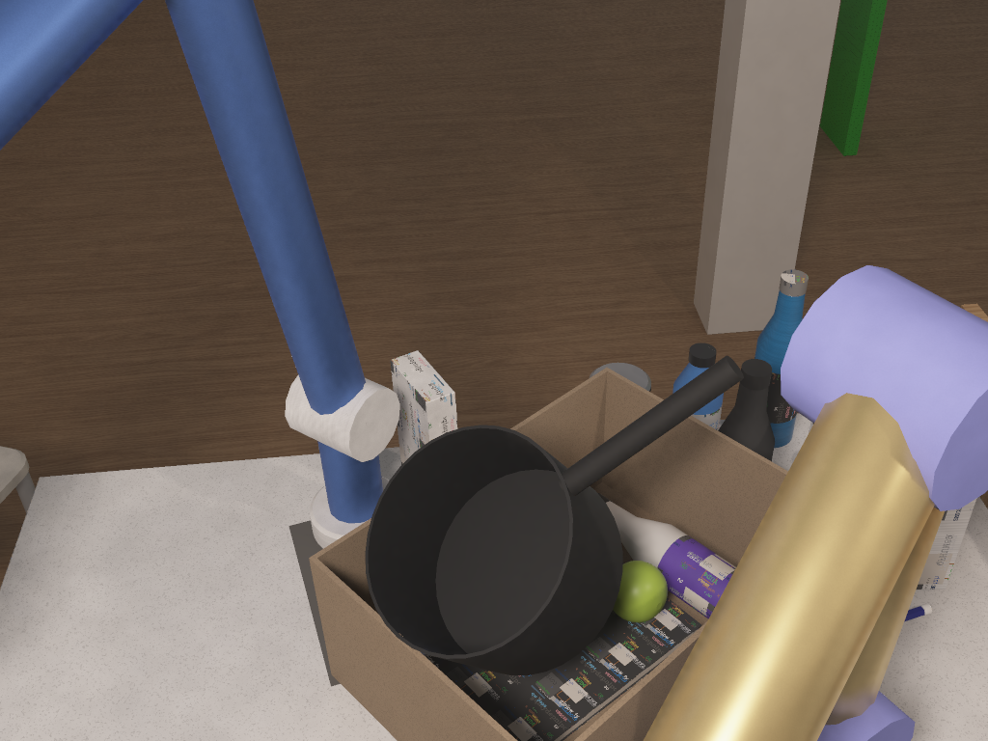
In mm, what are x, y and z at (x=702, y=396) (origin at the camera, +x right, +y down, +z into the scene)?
(160, 20, 816)

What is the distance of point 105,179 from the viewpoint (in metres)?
3.575

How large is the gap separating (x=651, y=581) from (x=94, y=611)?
1.942 ft

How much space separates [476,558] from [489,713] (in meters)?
0.147

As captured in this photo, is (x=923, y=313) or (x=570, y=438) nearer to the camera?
(x=923, y=313)

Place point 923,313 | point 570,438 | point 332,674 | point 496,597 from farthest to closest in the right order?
1. point 570,438
2. point 332,674
3. point 496,597
4. point 923,313

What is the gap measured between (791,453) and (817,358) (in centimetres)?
69.7

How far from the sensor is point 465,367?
2.700m

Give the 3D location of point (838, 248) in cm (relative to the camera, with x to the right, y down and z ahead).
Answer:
(100.6, -35.6, 310.5)

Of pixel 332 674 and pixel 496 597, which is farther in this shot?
pixel 332 674

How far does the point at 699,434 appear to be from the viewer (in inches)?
43.34

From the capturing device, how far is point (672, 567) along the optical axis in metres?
1.096

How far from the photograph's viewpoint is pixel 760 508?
1081 mm

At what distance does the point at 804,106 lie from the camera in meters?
2.410

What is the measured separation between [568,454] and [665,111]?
9.657ft

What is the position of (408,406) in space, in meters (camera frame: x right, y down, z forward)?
(-0.094, 0.040, 1.176)

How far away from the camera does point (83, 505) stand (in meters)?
1.268

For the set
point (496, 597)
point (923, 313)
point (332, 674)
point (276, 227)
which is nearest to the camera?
point (923, 313)

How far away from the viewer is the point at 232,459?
244.6 cm

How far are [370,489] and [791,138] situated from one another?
166.9 cm

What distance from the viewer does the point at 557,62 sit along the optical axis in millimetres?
4290

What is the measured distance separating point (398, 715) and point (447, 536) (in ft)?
0.561

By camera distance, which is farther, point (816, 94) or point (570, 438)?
point (816, 94)
